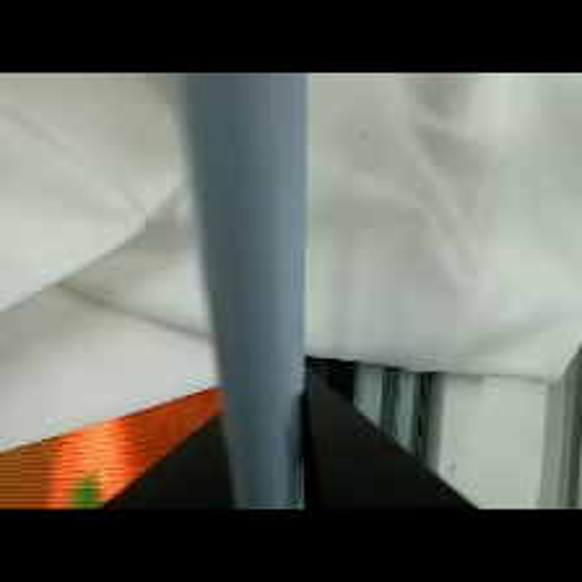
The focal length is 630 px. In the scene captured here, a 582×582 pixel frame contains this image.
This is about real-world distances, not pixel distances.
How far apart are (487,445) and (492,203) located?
0.119 m

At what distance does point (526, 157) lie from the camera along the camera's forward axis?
0.967ft

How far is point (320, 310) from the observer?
0.266 meters

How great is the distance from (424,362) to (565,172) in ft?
0.382

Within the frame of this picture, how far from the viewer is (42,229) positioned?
0.233m

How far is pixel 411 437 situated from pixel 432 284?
0.082 m

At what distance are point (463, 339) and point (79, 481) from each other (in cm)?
17.1

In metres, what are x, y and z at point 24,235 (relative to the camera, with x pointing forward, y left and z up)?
(0.232, 0.092, 0.025)

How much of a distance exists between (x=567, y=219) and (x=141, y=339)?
0.664 feet

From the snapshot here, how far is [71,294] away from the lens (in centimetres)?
25.4

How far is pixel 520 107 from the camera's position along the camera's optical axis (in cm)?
30.0

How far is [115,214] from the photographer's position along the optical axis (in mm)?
238

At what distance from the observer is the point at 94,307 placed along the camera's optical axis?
0.257m

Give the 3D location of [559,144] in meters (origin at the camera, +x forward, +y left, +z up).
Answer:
(0.299, -0.138, 0.075)

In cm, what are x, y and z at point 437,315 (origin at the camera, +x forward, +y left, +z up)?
(26.4, -7.0, -0.6)

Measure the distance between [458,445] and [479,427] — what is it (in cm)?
1.4

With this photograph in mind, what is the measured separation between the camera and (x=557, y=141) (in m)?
0.299

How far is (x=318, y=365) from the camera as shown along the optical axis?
28.7 centimetres
